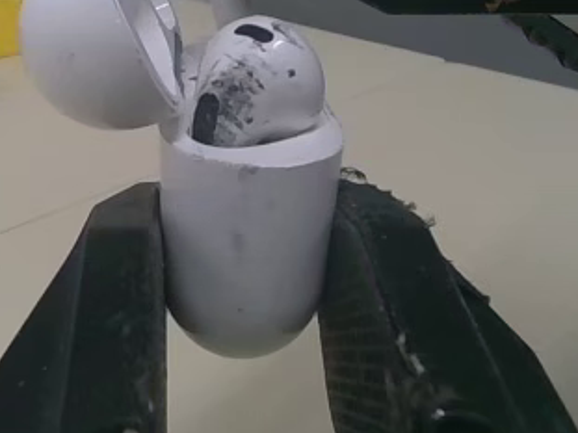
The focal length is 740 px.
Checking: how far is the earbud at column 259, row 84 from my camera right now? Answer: 7.5 cm
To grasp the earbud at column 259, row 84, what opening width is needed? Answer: 1.4 cm
